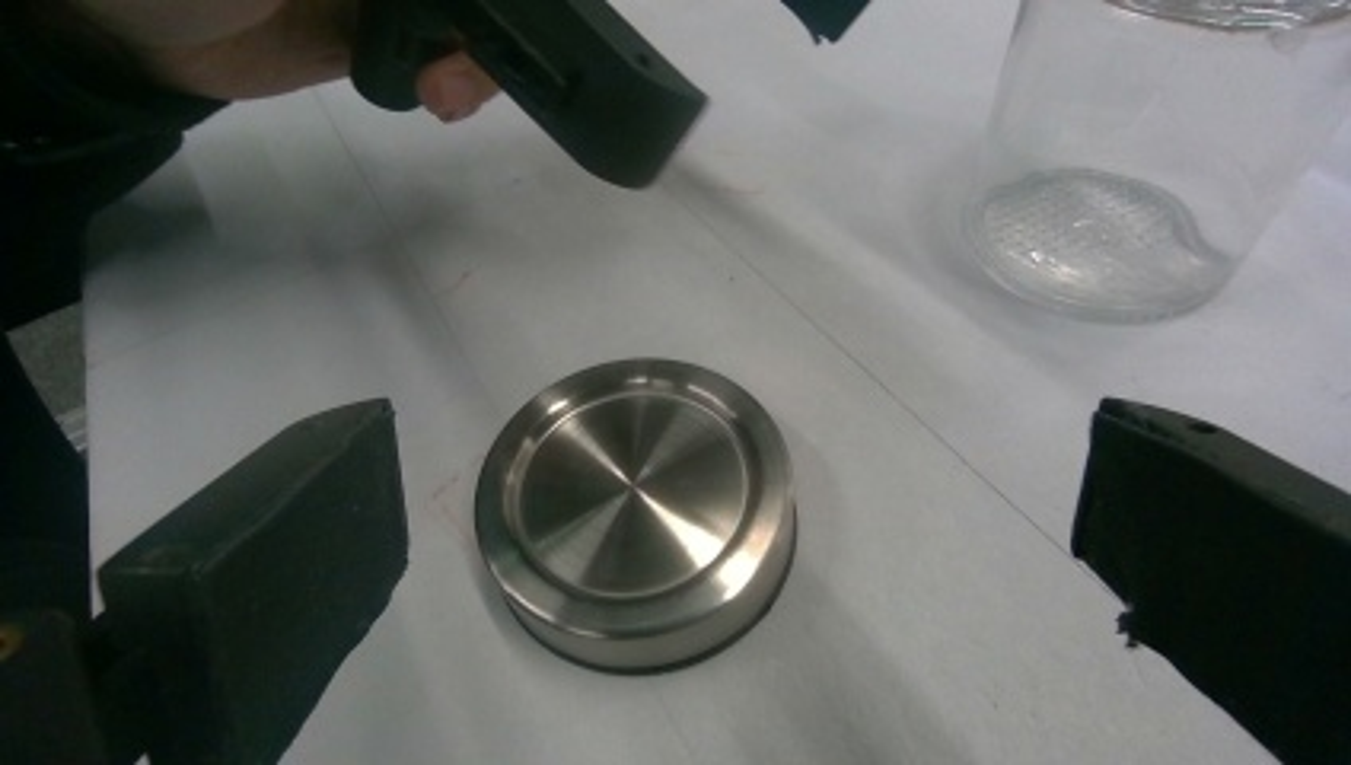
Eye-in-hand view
teleop here, will the lid fit between the pads at 0.051 m open?
[A] Yes
[B] No
B
How long would a straight line from the lid @ [638, 498] to the jar @ [1151, 164] be?
[A] 0.555 m
[B] 0.292 m
[C] 0.153 m
C
Quick one: depth of the jar?
[A] 0.294 m
[B] 0.174 m
B
